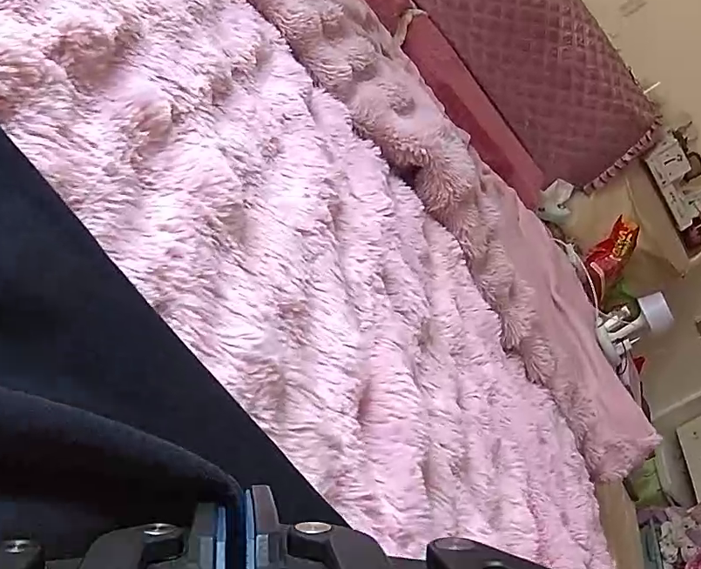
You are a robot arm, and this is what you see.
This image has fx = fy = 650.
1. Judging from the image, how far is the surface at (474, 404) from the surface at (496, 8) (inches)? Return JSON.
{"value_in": 60.3}
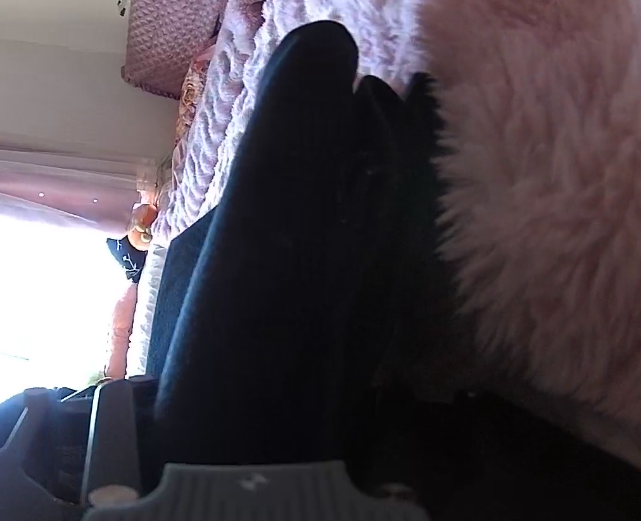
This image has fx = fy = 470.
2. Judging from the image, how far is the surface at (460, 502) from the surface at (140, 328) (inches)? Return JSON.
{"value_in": 75.7}
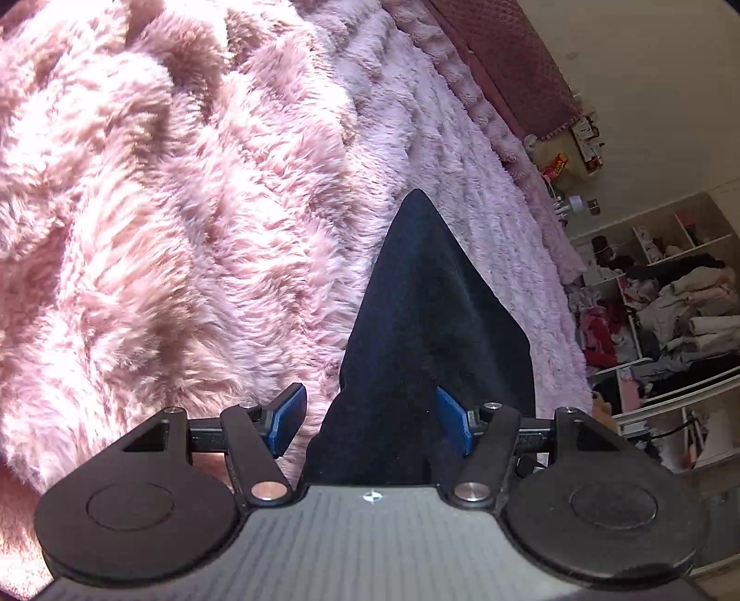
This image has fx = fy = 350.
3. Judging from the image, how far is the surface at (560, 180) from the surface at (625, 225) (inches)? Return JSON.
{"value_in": 37.5}
